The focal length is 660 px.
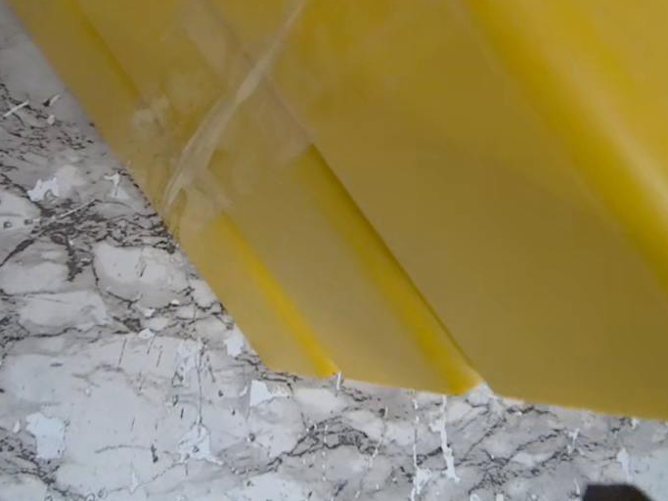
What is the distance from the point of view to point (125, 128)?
0.239 metres

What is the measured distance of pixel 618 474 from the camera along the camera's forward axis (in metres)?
0.370

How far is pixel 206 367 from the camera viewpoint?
11.25 inches

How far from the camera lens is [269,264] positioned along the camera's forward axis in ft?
0.709

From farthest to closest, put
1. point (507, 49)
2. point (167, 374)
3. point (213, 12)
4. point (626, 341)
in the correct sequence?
point (167, 374)
point (213, 12)
point (626, 341)
point (507, 49)

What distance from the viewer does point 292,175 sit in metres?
0.159

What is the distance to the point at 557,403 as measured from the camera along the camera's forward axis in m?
0.139

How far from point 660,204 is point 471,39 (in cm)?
3.2

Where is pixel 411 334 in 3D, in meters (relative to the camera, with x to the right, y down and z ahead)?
(0.018, 0.018, 0.166)

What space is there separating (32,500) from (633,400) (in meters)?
0.220

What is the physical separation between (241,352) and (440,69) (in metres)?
0.212

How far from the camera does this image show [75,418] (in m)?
0.262

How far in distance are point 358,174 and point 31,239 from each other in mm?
178

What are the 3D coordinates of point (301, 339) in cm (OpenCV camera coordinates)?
(-1.2, 2.7, 23.3)

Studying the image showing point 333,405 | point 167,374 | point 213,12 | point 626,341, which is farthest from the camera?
point 333,405

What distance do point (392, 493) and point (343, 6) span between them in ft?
0.827

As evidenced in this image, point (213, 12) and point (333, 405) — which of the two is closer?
point (213, 12)

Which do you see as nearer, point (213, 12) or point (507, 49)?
point (507, 49)

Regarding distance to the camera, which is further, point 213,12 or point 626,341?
point 213,12

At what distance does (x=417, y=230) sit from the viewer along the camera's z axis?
0.135 m

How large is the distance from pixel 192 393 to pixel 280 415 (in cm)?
4.0

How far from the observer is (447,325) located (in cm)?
15.2

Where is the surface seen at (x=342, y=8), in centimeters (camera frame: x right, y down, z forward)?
(0.1, -3.8, 10.5)
